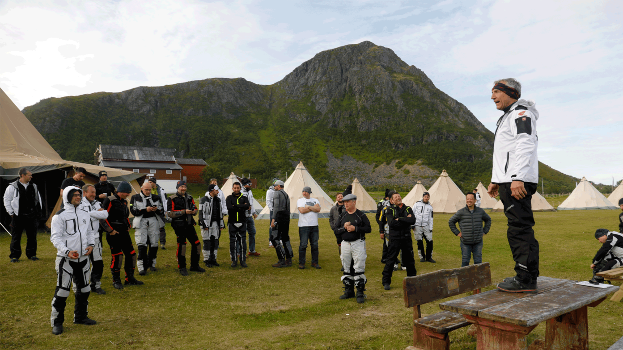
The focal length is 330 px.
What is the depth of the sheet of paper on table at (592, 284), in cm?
335.7
